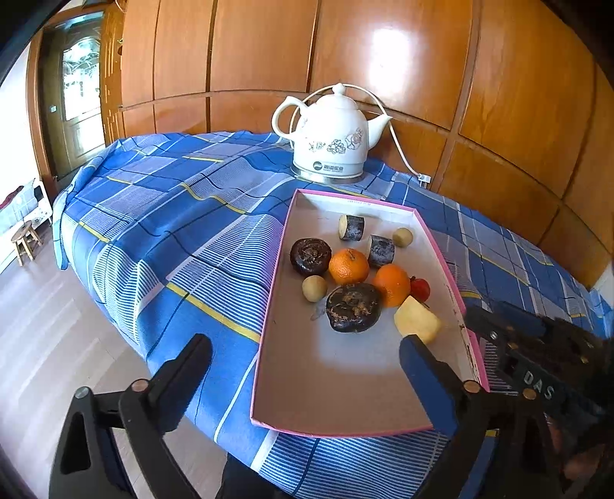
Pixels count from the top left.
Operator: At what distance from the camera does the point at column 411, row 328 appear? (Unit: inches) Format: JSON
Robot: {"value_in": 7.3}
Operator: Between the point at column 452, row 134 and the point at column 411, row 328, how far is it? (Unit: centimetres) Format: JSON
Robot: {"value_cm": 51.7}
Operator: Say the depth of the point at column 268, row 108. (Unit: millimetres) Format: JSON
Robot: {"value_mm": 583}
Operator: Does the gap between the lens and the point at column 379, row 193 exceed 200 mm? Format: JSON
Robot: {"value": true}
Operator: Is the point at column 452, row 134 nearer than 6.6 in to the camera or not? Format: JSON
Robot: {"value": false}
